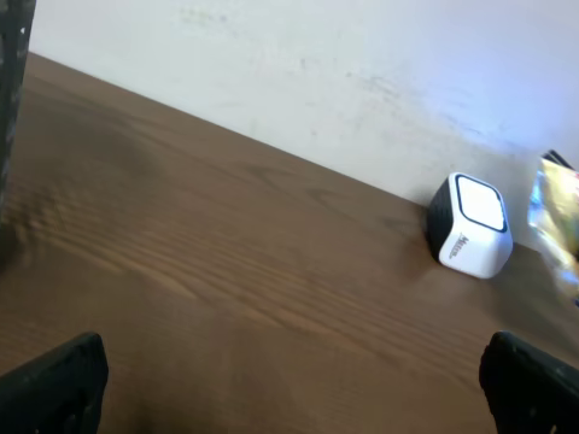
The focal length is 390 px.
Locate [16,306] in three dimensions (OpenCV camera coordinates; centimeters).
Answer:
(-17.8, 5.9, 25.2)

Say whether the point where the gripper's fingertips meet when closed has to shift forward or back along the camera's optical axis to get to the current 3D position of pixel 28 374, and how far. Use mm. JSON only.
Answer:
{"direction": "back", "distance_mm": 23}

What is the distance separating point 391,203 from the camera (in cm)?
60.5

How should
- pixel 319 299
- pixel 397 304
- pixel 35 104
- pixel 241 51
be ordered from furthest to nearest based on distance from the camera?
pixel 241 51 → pixel 35 104 → pixel 397 304 → pixel 319 299

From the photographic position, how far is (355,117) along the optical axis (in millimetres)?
580

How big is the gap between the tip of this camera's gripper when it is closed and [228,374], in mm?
195

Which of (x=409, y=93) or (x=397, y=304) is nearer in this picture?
(x=397, y=304)

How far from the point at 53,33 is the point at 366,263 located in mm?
537

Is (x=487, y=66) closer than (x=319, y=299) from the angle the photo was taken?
No

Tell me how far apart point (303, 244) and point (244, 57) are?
0.291 m

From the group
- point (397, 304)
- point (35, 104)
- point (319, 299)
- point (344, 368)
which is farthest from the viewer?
point (35, 104)

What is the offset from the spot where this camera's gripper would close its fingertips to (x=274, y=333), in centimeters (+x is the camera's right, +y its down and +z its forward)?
(-1.1, 6.0, 22.0)

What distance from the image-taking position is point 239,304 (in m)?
0.326

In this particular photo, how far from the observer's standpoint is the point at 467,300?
0.463 meters

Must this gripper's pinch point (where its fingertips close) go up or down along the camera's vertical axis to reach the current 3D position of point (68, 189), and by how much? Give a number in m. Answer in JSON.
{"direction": "up", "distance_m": 0.059}

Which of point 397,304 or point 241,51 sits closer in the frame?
point 397,304

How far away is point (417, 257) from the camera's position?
0.501m

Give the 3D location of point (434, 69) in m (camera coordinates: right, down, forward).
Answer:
(0.199, -0.202, 0.535)

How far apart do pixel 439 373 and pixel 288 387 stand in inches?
6.01

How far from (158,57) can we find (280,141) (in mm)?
212

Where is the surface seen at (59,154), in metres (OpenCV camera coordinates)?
(-0.234, -0.063, 0.396)

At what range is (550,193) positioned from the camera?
410 millimetres

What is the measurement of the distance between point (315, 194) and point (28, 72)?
410 millimetres

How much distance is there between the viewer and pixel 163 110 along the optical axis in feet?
1.868

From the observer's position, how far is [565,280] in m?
0.387

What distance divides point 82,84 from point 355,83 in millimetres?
379

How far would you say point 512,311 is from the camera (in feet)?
1.582
